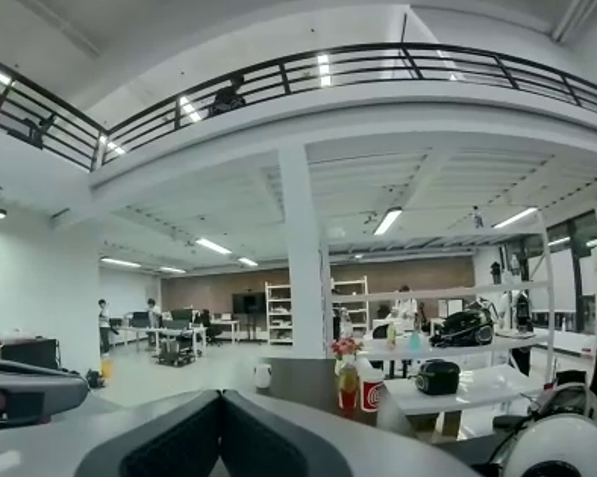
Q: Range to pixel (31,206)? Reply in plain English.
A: The estimated depth of pixel (31,206) from the camera is 1.82 metres.
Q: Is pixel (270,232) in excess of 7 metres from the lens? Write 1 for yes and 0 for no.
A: 0
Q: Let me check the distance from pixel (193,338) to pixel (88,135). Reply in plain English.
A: Straight-line distance, pixel (193,338) to pixel (88,135): 4.28 metres.
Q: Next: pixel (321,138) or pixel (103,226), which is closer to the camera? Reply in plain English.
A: Comparing pixel (321,138) and pixel (103,226), the smaller distance from the camera belongs to pixel (321,138).
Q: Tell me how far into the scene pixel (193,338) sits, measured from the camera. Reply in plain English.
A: The range from the camera to pixel (193,338) is 4.26 metres.
